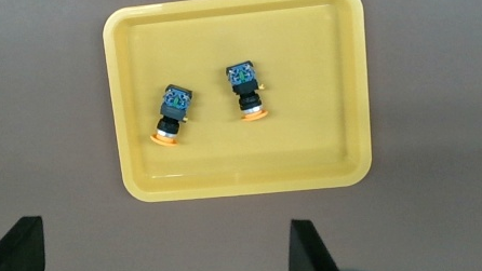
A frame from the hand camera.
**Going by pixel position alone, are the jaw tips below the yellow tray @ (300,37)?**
Yes.

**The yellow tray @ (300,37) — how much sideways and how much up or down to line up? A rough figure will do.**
Move the gripper 15 cm to the right and 7 cm up.

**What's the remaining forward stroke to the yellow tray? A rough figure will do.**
The yellow tray is 40 cm ahead.

